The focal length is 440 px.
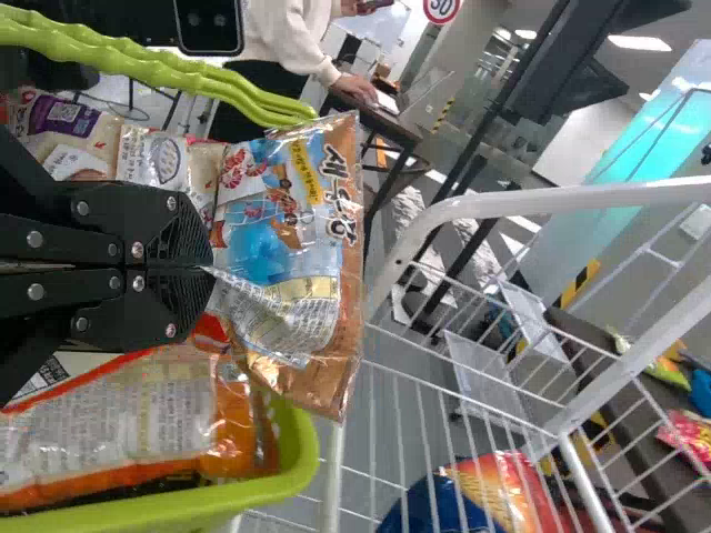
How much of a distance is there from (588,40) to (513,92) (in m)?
0.338

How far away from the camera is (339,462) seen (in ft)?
0.945

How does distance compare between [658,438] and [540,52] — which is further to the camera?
[540,52]

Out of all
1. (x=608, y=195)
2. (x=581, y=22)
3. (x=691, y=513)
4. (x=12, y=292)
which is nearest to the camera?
(x=12, y=292)

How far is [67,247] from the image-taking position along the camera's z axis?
0.104 metres

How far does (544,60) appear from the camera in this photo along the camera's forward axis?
1844mm

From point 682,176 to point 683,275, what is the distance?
45.1 cm

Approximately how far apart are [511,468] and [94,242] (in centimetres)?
38.6

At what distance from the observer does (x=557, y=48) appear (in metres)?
1.808

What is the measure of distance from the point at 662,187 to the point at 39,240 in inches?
14.64

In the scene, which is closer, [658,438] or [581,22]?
[658,438]

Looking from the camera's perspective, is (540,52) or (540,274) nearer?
(540,52)

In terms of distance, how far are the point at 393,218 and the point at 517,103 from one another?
1.778 m

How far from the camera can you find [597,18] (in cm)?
168.6

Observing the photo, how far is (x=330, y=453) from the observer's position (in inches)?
11.50

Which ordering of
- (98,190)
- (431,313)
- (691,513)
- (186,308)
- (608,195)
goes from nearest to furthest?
(98,190) → (186,308) → (608,195) → (691,513) → (431,313)

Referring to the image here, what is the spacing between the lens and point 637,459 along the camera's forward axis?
2.911ft

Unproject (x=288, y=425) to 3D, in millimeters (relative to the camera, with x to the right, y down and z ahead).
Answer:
(-45, 102, 274)

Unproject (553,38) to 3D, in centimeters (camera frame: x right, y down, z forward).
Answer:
(80.2, -94.0, 180.0)

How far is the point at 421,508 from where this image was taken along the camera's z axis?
0.377 m

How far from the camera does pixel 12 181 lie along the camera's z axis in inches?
3.78

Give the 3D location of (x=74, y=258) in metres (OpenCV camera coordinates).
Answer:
(-0.071, -0.001, 0.108)

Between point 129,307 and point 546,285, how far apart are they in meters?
2.533
